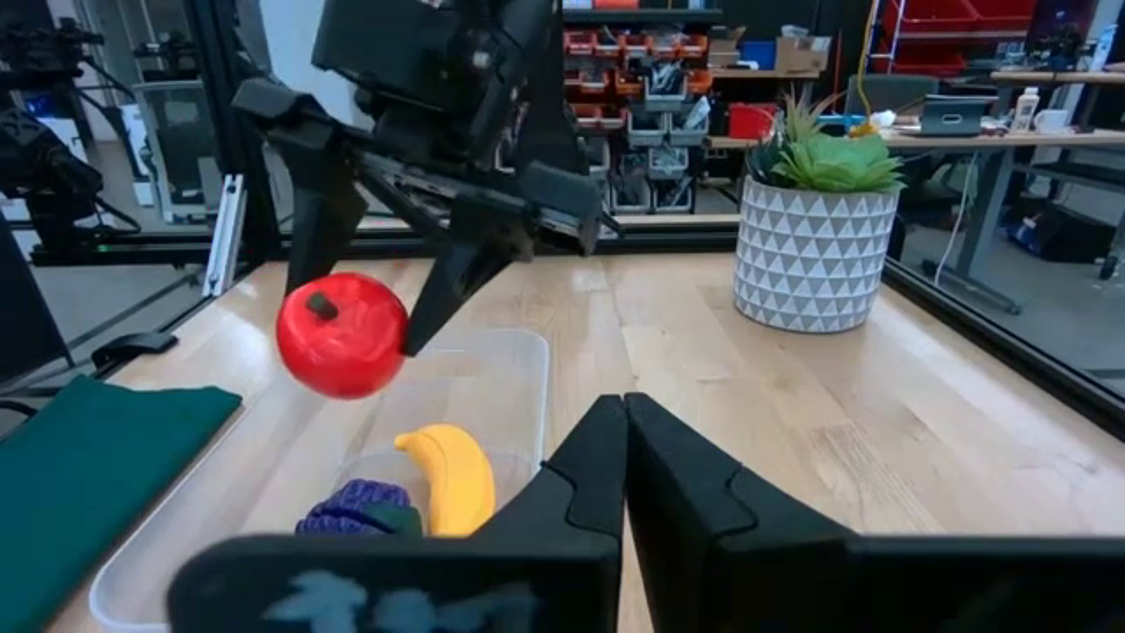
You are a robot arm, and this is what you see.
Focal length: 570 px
**Question:** The potted plant located at (x=821, y=185) — how wide is it in reality (centimetres)?
**Answer:** 12.0

**Question:** From where the camera stands, is the banana or the potted plant located at (x=821, y=185) closer?
**Answer:** banana

